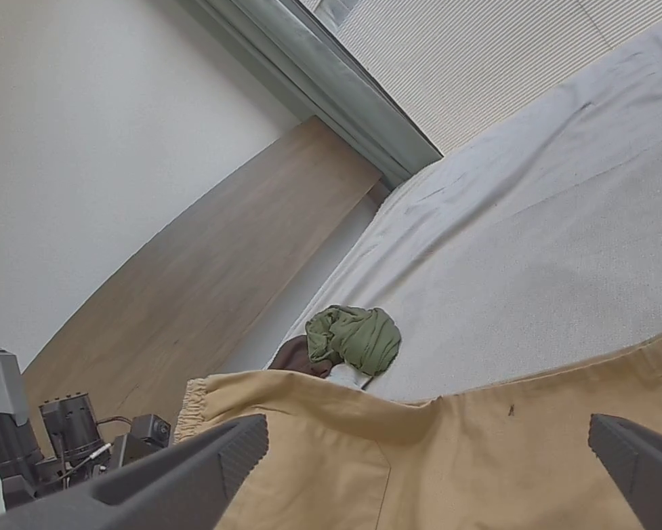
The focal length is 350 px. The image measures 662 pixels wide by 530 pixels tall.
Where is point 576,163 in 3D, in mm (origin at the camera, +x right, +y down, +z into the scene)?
(344, -146, 406)

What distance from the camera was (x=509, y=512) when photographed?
18.1 cm

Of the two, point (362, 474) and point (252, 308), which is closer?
point (362, 474)

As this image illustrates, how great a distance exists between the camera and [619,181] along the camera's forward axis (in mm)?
299

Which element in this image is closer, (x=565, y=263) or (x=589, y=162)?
(x=565, y=263)

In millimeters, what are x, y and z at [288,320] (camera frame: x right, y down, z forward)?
(-138, 177, 1141)

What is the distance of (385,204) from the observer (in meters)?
1.369

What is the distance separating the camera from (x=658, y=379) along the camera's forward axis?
139mm

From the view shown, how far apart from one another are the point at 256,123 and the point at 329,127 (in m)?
0.301

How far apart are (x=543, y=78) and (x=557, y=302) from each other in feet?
3.308

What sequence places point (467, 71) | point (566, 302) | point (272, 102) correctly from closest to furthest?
point (566, 302)
point (467, 71)
point (272, 102)

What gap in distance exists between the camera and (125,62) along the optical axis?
119.4 centimetres

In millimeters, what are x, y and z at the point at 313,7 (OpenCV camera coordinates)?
(-126, -1043, 1253)

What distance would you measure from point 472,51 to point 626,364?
3.892 ft

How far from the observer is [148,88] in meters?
1.212

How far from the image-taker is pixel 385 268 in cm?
77.5

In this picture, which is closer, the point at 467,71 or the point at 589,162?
the point at 589,162

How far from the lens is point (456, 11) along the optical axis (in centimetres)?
94.2

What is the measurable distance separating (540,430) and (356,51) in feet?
4.758

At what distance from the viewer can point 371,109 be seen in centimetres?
124.1

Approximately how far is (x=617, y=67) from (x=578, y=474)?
79.8 cm

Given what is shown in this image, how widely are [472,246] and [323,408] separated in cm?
33.4

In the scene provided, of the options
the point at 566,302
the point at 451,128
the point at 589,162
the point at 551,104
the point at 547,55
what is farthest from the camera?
the point at 451,128
